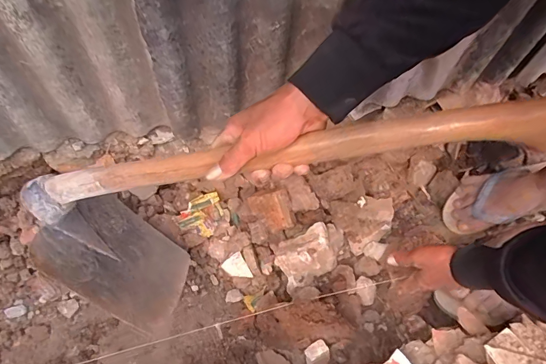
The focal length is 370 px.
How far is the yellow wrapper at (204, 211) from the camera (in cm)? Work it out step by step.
Opposite edges: (177, 216), (225, 216)
Real size ~ 9.0 cm
Apparent size = 225 - 177 = 48 px
Depth = focal length * real size / apparent size = 370 * 9.0 / 48 = 69.4 cm
